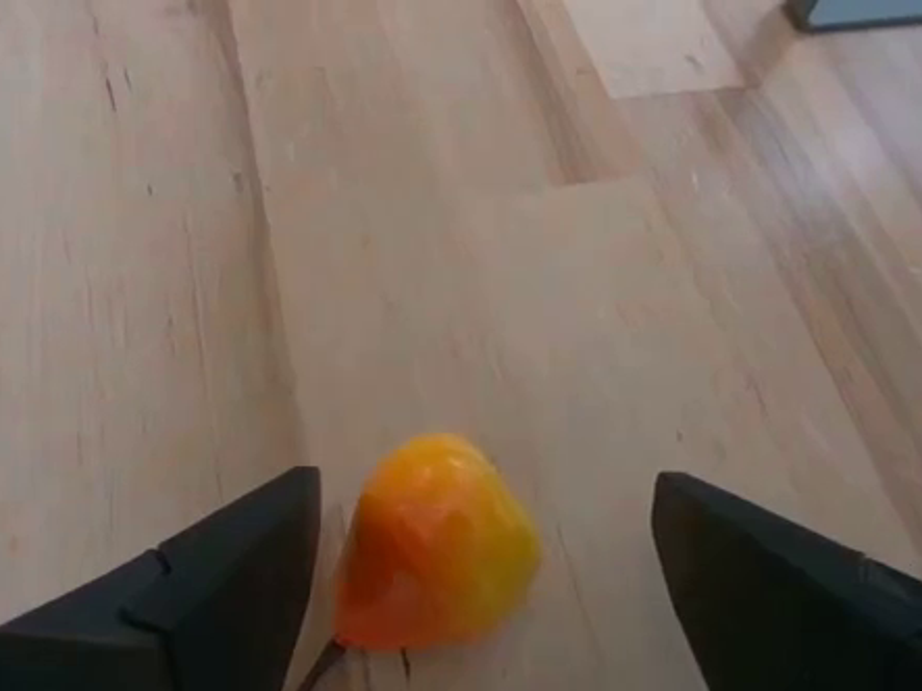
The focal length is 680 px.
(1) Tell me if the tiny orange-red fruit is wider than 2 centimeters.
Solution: Yes
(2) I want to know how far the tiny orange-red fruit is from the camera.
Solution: Its depth is about 10.4 centimeters.
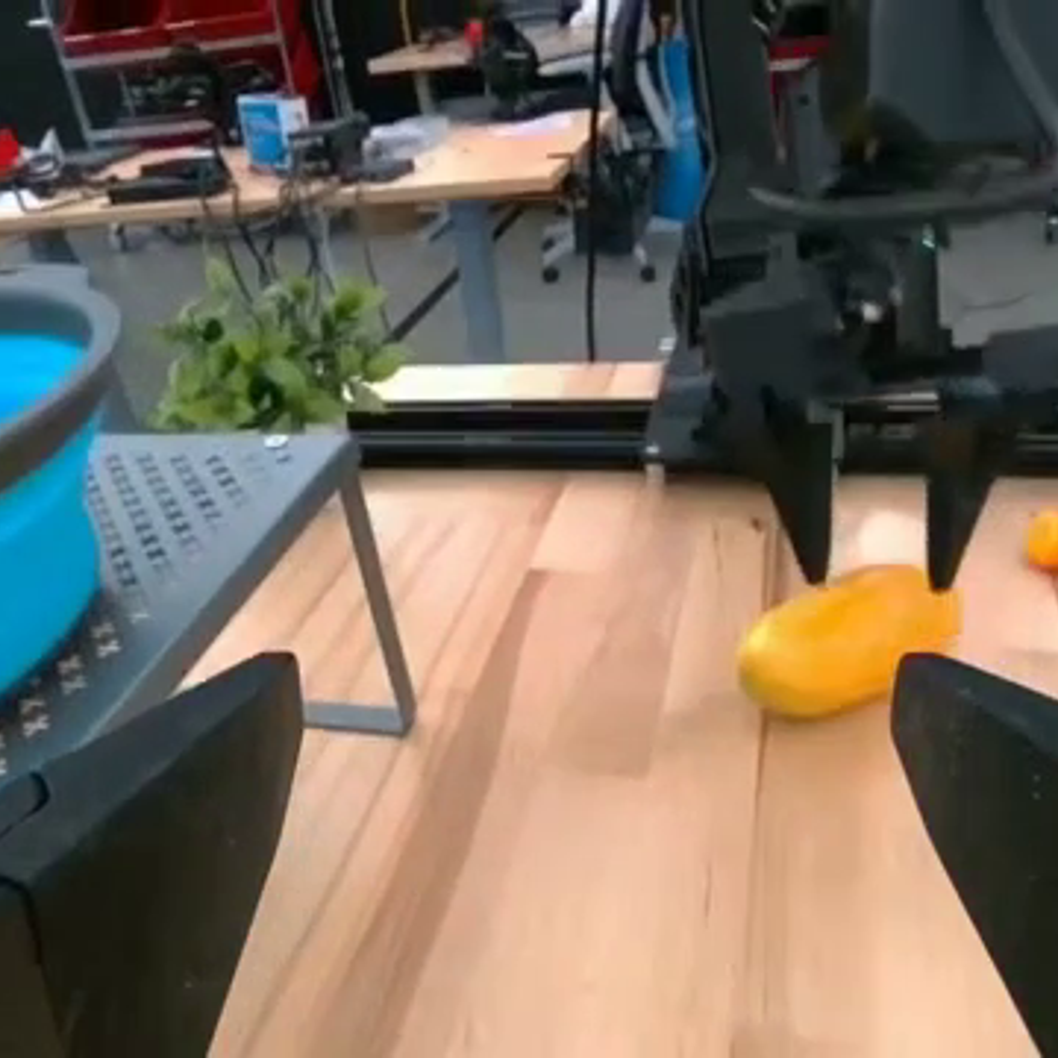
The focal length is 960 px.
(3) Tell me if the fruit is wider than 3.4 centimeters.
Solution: Yes
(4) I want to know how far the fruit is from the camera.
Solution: Its depth is about 40.7 centimeters.
